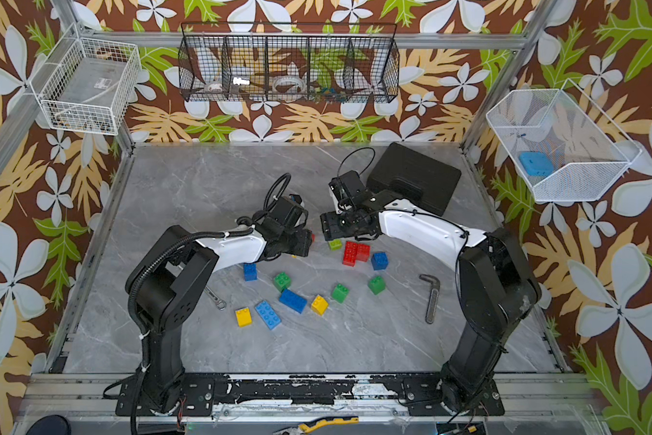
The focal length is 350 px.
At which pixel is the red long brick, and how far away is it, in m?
(354, 253), 0.949 m
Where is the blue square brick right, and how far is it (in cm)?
(380, 260), 92.9 cm
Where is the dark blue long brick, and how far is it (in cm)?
(298, 302), 87.6 cm
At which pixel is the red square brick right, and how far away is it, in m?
(362, 251), 0.939 m
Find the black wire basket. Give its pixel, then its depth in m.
(287, 62), 0.996 m
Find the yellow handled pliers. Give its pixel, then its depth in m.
(301, 432), 0.706 m
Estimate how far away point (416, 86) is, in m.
1.09
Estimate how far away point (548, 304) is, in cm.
90.0
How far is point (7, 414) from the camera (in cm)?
71.1
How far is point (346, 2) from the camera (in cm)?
88.6
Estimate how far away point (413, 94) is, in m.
1.11
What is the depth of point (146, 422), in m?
0.73
